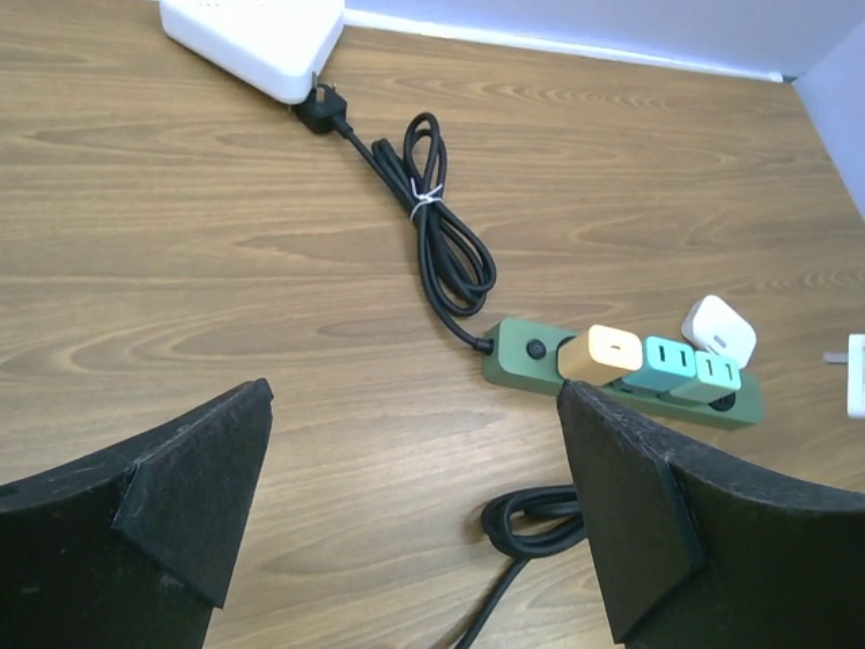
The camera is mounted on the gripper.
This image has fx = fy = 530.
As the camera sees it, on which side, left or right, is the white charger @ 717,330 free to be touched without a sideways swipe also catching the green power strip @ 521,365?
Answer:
right
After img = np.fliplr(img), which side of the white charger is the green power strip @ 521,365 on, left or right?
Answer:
right
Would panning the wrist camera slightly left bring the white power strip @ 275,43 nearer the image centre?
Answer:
yes
